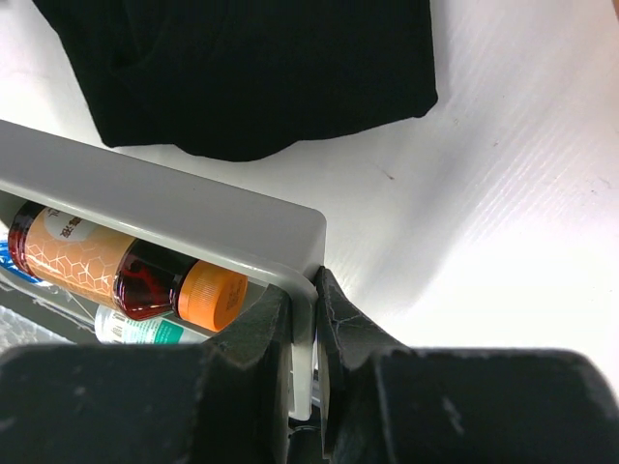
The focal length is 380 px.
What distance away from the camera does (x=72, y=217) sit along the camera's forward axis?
6.00 inches

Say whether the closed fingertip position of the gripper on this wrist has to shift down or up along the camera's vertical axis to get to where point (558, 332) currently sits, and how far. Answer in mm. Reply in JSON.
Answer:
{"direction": "down", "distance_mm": 54}

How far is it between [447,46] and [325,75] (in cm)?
6.6

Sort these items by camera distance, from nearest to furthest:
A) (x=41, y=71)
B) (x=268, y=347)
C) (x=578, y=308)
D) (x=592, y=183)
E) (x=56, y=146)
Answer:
(x=268, y=347)
(x=56, y=146)
(x=592, y=183)
(x=578, y=308)
(x=41, y=71)

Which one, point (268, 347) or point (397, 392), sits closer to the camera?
point (397, 392)

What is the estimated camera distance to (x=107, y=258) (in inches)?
5.75

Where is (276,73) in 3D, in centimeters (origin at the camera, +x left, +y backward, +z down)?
(1.7, -19.7, -8.3)

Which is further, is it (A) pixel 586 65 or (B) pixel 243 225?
(A) pixel 586 65

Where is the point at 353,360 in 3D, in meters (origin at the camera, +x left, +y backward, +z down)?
(-0.007, -0.063, 0.021)

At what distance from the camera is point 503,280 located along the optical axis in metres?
0.257

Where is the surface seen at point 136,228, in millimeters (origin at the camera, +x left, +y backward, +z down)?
(55, -120, -1)

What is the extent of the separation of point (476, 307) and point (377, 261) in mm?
79

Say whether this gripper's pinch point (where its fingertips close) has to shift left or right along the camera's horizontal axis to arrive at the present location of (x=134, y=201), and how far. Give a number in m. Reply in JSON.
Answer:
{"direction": "left", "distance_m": 0.057}

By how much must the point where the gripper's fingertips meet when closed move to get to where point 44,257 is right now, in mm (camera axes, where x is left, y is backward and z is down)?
(106, -3, -7)

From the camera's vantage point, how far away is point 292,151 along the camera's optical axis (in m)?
0.250

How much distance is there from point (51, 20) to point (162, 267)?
0.205 m

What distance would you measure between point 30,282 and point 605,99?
1.104ft

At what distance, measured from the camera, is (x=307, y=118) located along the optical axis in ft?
0.700

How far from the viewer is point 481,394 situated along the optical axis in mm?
31

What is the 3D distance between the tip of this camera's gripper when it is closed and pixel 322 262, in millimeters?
12

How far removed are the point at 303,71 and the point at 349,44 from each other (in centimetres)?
2.7

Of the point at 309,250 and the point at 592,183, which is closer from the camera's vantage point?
the point at 309,250

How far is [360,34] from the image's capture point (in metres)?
0.182

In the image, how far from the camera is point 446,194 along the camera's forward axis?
237mm

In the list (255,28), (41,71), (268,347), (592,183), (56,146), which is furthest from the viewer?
(41,71)

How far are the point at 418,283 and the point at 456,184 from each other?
82 mm

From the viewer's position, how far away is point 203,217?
125 millimetres
